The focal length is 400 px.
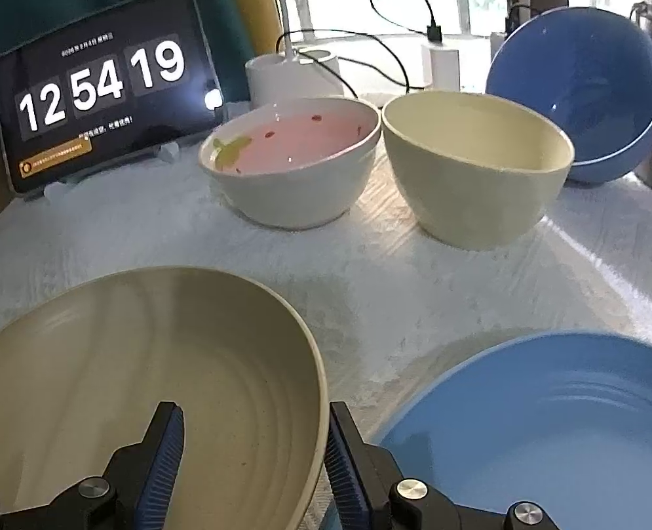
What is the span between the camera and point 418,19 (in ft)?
5.47

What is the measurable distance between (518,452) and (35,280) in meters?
0.33

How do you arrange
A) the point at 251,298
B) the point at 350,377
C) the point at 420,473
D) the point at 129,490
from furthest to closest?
the point at 350,377
the point at 251,298
the point at 420,473
the point at 129,490

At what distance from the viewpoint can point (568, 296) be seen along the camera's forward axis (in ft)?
0.66

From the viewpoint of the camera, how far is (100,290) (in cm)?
17.7

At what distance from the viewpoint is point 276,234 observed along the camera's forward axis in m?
0.26

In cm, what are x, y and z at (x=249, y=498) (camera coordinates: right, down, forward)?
(-2.2, 7.3, 11.0)

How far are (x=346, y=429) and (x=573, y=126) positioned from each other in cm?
34.9

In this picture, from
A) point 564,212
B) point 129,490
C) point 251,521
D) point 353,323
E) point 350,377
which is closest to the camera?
point 129,490

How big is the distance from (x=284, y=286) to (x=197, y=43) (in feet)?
0.95

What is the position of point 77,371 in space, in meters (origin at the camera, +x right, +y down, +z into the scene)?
(-0.118, 0.050, 0.162)

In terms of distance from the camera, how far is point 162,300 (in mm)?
176

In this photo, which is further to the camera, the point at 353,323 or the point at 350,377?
the point at 353,323

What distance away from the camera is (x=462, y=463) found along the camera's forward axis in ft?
0.44

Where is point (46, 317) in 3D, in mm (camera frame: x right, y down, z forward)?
(-141, 25, 168)

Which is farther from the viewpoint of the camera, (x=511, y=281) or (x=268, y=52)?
(x=268, y=52)

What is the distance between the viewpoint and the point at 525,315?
19.6 cm

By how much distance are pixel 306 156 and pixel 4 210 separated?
35.0 centimetres

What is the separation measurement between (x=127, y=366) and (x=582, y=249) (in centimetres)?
27.6

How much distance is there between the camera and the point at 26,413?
143mm

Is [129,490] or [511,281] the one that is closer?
[129,490]

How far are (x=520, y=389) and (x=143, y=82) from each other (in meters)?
0.40

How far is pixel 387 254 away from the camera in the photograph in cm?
23.9
